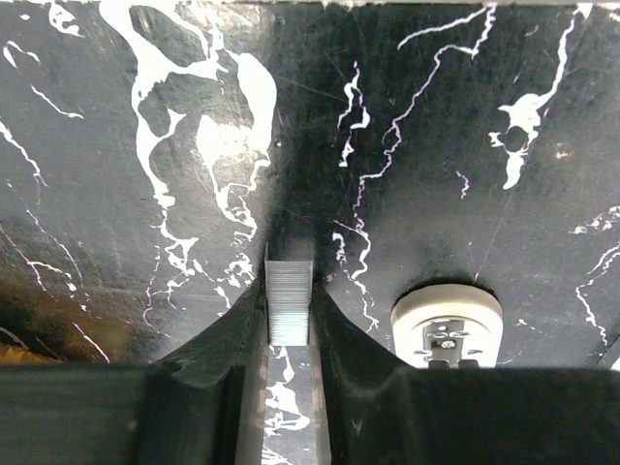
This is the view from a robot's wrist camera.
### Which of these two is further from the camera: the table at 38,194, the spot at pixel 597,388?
The table at 38,194

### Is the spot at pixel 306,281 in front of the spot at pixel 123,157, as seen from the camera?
No

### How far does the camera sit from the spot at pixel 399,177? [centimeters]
~11.5 cm

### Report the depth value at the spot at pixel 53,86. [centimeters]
~10.6 cm

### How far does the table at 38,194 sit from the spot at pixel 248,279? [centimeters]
~7.4 cm

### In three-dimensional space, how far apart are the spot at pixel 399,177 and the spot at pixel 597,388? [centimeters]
~8.6 cm

